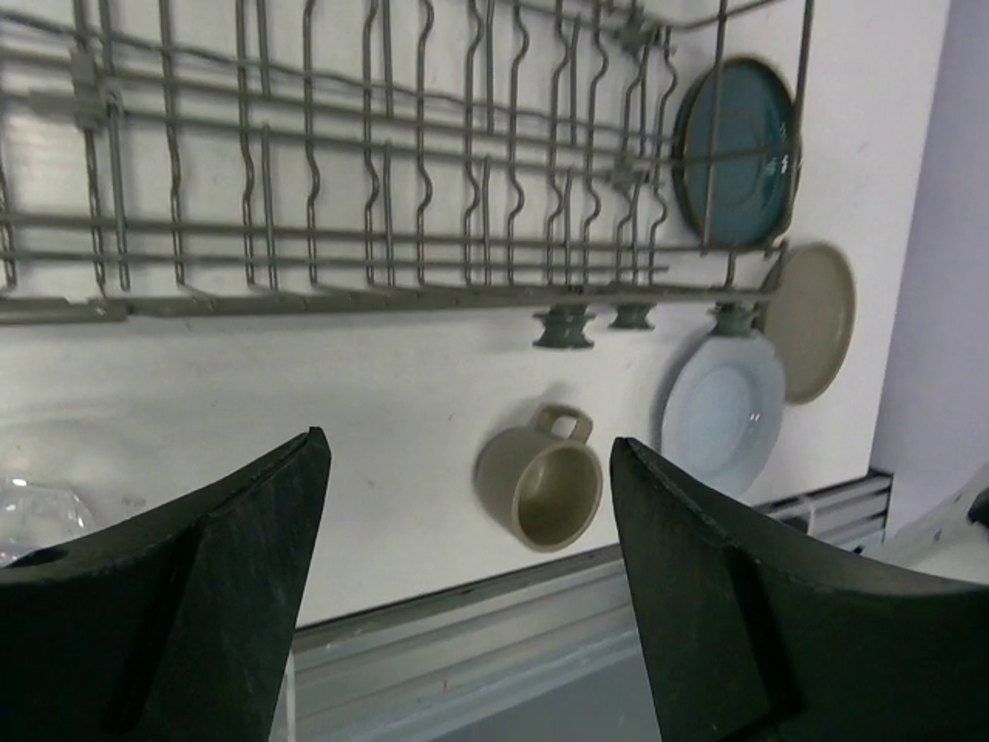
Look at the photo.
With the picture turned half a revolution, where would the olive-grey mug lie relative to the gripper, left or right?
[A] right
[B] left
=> B
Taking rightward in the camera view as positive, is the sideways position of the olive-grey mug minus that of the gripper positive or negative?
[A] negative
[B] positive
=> B
